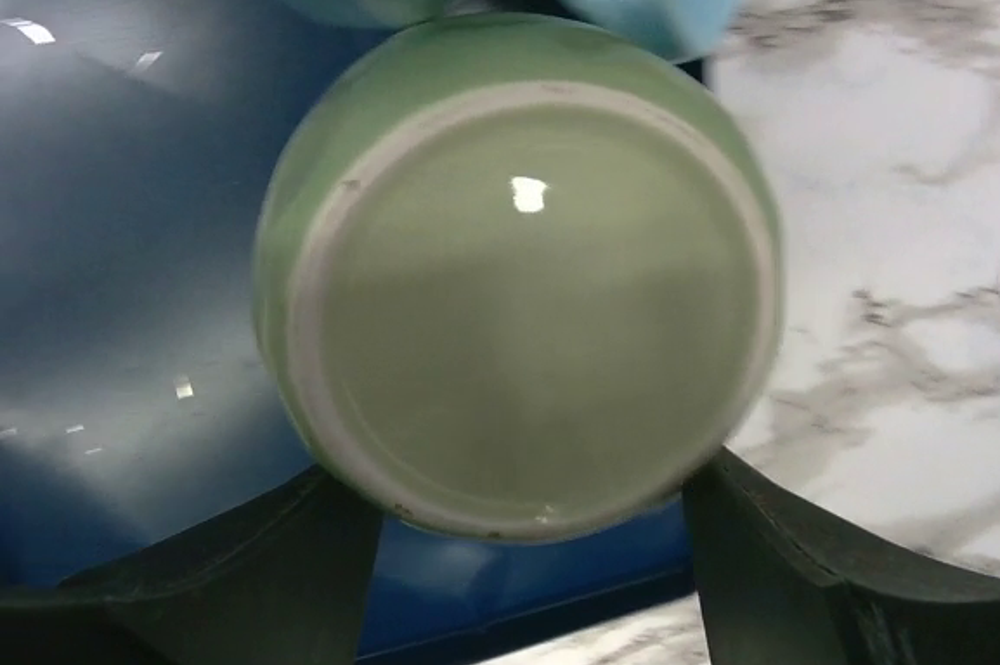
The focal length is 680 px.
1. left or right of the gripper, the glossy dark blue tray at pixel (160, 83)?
Left.
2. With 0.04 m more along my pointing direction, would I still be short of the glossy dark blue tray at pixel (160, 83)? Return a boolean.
True
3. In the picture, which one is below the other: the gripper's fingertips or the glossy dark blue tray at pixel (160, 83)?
The gripper's fingertips.
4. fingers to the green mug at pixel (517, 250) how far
6.2 cm.
